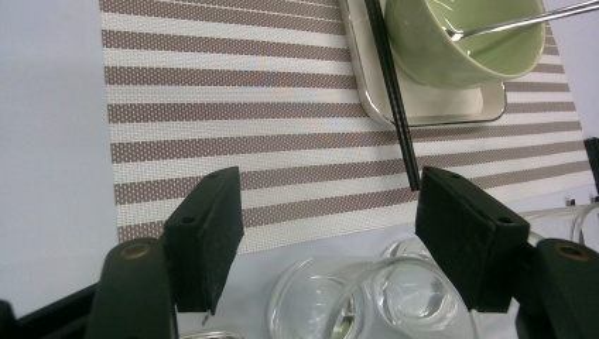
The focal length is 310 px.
distance camera to the spot at pixel (106, 226) = 158 millimeters
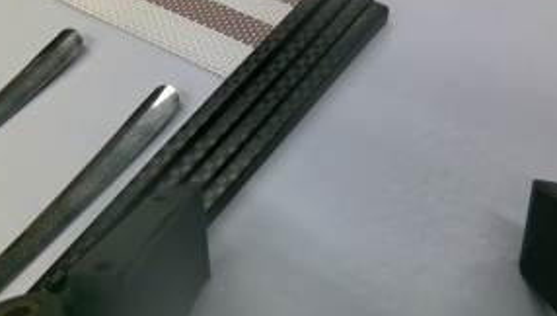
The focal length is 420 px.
distance camera to the spot at pixel (441, 118) = 118 millimeters
